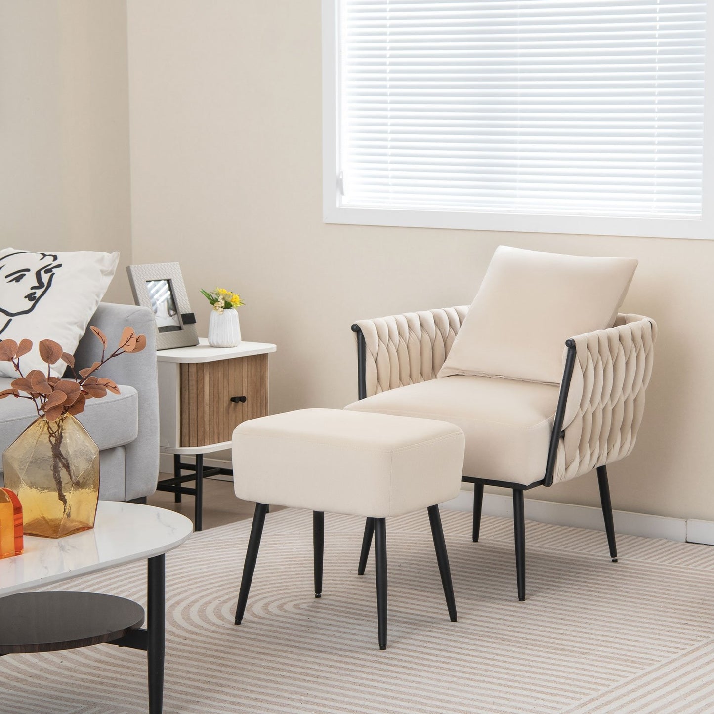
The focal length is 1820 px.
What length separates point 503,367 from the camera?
5444 mm

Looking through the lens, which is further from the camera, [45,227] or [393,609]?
[45,227]

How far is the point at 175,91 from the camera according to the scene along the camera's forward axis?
7.20 meters

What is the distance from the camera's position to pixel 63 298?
18.0 ft

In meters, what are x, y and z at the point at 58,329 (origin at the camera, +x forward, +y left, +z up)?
(5.40, 0.88, 0.08)

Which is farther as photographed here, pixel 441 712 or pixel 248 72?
pixel 248 72

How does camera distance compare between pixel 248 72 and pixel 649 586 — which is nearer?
pixel 649 586

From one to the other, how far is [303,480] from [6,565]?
1184mm

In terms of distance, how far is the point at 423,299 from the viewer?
6498 millimetres

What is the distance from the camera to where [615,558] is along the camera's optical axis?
17.8ft

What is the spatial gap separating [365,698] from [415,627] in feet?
2.37

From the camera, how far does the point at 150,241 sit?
7.44m

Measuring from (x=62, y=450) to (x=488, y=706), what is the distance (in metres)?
1.02

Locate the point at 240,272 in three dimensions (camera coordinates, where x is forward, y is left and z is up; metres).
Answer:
(7.14, 0.45, 0.33)

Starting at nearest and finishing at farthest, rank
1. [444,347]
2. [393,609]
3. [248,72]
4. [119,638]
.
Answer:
1. [119,638]
2. [393,609]
3. [444,347]
4. [248,72]

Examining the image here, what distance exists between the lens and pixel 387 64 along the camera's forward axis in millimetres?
6515

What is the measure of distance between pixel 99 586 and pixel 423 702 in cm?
145

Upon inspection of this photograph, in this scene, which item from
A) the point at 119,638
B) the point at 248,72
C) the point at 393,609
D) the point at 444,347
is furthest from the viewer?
the point at 248,72

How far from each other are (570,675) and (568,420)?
39.5 inches

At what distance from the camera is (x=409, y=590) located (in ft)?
16.2

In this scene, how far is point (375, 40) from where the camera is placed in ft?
21.4

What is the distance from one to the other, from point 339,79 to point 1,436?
2384 mm

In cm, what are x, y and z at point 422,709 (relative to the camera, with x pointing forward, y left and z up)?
(368, -13, -71)
